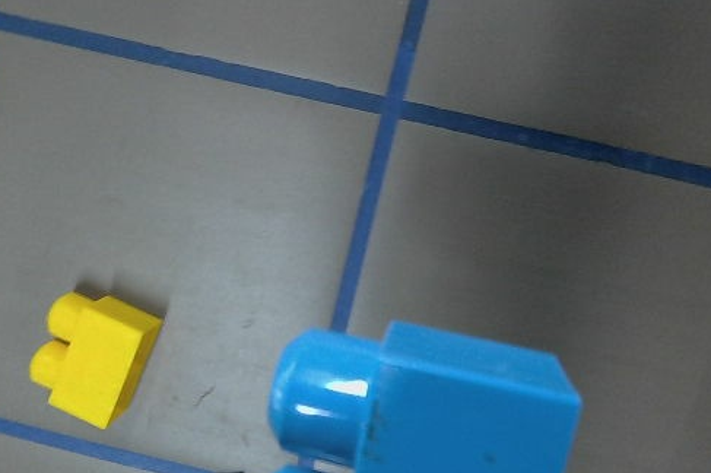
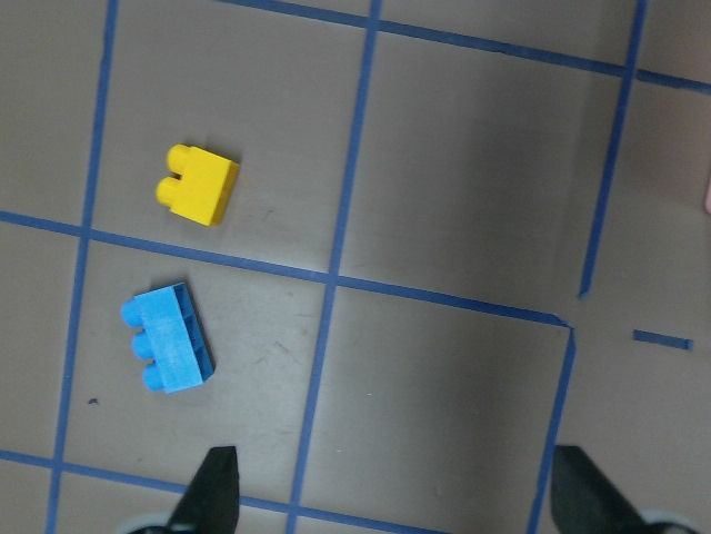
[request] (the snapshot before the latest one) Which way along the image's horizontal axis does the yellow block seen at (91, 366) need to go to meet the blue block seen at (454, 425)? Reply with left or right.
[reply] right
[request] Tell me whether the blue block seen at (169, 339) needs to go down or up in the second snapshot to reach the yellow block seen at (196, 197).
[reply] up
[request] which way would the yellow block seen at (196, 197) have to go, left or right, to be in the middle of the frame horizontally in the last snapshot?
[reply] right
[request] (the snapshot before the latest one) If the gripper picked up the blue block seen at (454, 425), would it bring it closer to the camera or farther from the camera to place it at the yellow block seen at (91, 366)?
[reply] farther
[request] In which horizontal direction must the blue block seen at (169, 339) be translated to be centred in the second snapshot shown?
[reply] right
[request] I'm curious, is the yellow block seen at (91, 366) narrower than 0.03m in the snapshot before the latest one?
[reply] no
